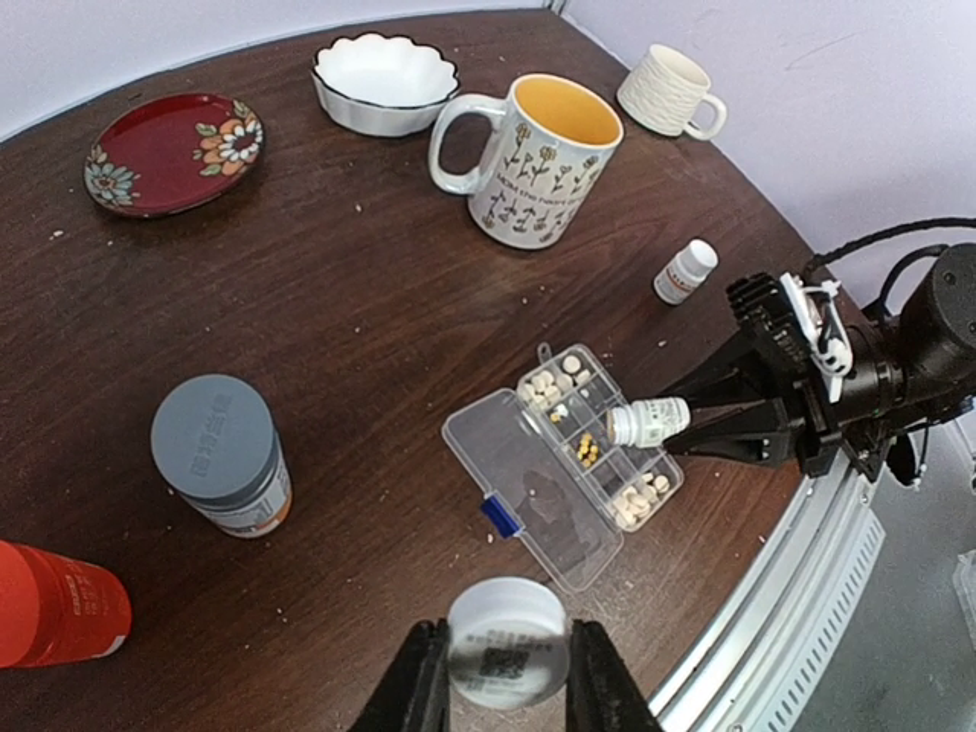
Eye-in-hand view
**Question:** From the camera's view, would pushing the white cap at <510, 636> on its left side make it slide toward the small white bottle at <696, 260>?
**Answer:** yes

**Question:** A mislabeled point sits on the small white bottle at <696, 260> although it was supposed to mark the white cap at <510, 636>. Is the mistake an offset to the right or left?
**Answer:** right

**Question:** At a constant speed, which of the white cap at <510, 636> or the flowered mug at <534, 171> would the camera reach later if heading straight for it?
**Answer:** the flowered mug

**Question:** Answer true or false: the small white bottle at <696, 260> would be the shorter one if set beside the flowered mug at <534, 171>.
**Answer:** true

